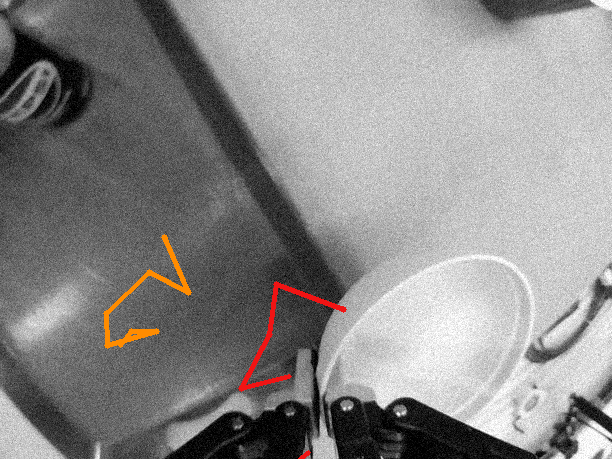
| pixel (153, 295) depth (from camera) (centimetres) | 21.8 |
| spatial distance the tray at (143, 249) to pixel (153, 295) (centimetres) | 3.3 |
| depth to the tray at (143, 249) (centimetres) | 21.1 |
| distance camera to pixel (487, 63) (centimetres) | 21.8 |
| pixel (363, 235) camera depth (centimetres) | 23.3 |
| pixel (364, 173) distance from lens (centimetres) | 22.3 |
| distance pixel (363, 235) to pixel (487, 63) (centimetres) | 16.6 |
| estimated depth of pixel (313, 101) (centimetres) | 20.8 |
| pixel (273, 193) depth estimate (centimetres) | 21.4 |
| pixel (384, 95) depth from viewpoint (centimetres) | 21.3 |
